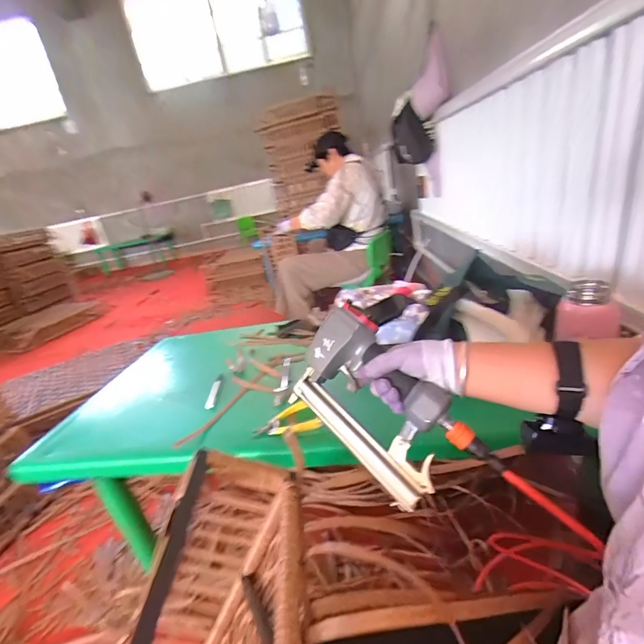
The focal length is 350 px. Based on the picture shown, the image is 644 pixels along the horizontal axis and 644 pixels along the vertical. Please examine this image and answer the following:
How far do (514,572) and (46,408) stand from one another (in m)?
2.03

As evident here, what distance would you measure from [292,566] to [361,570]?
0.64 meters

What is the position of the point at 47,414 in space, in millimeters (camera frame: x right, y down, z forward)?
(-1321, 444, 1699)

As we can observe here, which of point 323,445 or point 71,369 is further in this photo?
point 71,369

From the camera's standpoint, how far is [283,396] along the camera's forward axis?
717 millimetres

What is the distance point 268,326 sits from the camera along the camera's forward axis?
108.2cm

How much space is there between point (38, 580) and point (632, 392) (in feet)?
4.81

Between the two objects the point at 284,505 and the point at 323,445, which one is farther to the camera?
the point at 323,445

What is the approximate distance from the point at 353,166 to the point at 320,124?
33.21 inches

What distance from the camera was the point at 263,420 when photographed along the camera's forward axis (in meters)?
0.69

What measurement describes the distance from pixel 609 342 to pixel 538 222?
112.5 centimetres

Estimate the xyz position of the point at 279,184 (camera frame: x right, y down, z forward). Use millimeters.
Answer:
(-319, -1033, 2655)

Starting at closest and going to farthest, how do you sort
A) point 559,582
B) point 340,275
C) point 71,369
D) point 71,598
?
point 559,582 < point 71,598 < point 340,275 < point 71,369

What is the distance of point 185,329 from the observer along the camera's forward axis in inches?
107.81

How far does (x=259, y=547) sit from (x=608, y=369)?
18.96 inches

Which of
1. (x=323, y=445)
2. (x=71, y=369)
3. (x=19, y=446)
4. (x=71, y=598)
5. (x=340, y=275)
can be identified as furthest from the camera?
(x=71, y=369)

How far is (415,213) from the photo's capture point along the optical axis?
5.882 feet

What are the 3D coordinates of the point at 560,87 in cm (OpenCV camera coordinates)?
(48.3, -47.5, 71.5)

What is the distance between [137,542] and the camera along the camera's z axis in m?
0.84

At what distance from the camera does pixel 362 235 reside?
169.5cm

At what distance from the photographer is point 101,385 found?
1.90 m

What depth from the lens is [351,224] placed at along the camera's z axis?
1681 millimetres

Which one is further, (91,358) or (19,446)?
(91,358)
